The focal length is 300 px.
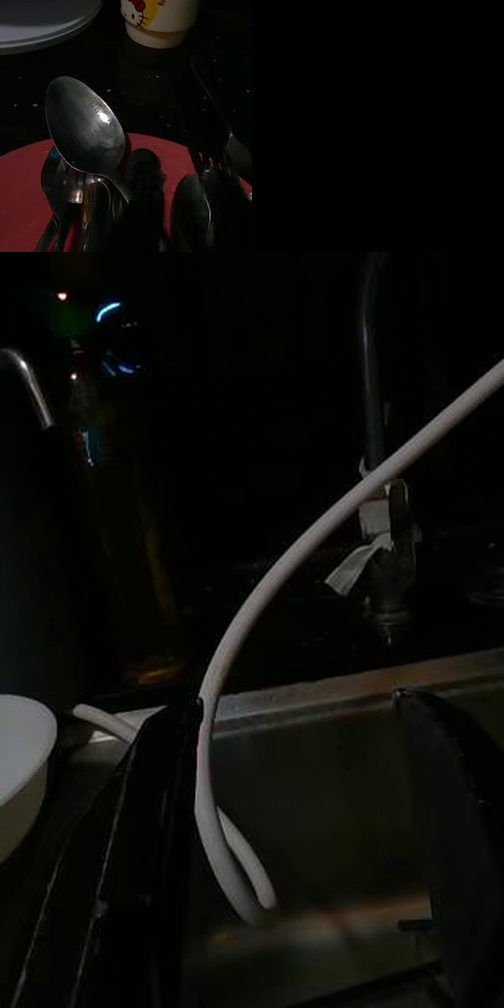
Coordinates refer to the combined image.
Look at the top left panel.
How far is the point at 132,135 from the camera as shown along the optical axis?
0.657 ft

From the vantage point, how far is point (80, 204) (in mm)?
161

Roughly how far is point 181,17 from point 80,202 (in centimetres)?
21.8

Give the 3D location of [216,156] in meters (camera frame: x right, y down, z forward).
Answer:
(0.070, 0.023, 0.224)

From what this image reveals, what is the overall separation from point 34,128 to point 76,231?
10.6 cm

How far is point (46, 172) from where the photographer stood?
0.567 feet

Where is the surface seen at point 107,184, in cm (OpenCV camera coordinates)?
(-0.9, 3.0, 15.6)

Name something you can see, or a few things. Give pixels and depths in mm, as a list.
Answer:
- cartoon cup [159,0]: 286 mm

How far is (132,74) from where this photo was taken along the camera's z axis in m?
0.30

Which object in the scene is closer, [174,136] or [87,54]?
[174,136]

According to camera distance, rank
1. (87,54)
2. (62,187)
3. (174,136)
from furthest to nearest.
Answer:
(87,54)
(174,136)
(62,187)

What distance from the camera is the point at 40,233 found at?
163mm

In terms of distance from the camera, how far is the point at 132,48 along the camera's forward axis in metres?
0.33

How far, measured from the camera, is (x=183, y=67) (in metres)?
0.31

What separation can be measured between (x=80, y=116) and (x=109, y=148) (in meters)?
0.03

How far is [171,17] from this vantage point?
29.7 cm

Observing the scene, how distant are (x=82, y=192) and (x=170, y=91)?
0.15 metres

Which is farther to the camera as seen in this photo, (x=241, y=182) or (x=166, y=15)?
(x=166, y=15)
